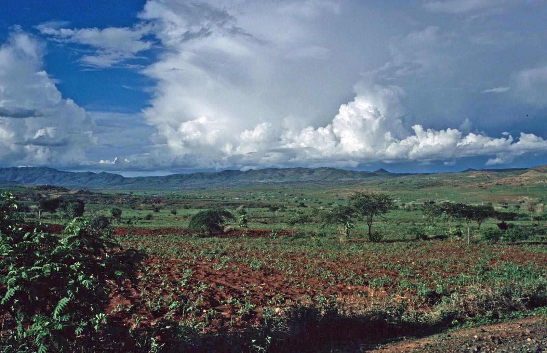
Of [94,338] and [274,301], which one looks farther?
[274,301]

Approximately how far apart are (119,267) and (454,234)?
36.4 metres

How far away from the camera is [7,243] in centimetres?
561

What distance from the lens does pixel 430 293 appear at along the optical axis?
12664mm

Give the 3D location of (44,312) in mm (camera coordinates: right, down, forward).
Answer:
(-4123, 2458, 5852)

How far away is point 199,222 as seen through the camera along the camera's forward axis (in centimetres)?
3750

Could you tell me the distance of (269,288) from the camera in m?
13.2

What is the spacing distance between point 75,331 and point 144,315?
174 inches

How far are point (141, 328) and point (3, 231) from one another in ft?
13.1

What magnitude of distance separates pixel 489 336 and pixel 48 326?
9.71m

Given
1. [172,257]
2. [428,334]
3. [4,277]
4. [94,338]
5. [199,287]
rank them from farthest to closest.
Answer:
[172,257]
[199,287]
[428,334]
[94,338]
[4,277]

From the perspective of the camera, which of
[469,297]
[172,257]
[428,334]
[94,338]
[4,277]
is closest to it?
[4,277]

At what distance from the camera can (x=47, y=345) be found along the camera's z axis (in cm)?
541

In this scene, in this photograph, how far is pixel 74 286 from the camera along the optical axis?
580 centimetres

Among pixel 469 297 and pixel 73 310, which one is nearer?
pixel 73 310

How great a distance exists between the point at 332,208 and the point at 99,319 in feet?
102

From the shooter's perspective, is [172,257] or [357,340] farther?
[172,257]

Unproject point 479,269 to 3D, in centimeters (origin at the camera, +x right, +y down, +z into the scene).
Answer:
(1120, 508, 1767)

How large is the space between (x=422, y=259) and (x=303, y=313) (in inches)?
591

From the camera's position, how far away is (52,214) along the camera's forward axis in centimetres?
6050

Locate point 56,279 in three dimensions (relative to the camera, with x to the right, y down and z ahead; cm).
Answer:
(-392, 186, 588)

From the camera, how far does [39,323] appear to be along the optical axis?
5.36m

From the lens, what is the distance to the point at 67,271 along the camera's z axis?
5879 millimetres
